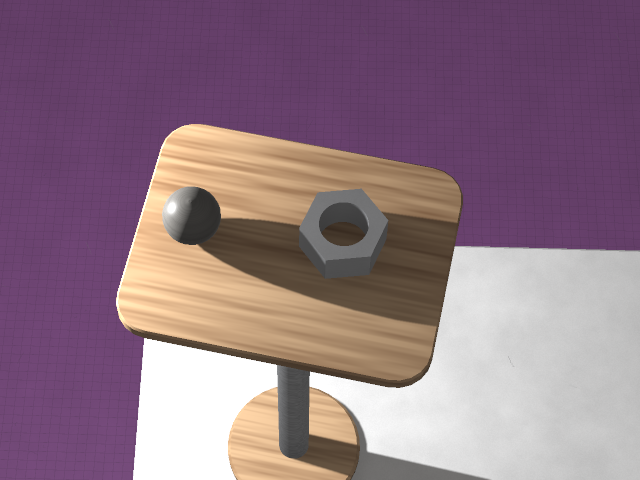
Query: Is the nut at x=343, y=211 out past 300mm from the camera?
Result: yes
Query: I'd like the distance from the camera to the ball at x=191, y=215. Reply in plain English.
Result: Roughly 813mm from the viewpoint.
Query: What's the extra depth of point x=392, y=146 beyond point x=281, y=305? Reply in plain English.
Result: Looks like 1278mm.
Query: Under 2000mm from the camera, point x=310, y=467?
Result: yes
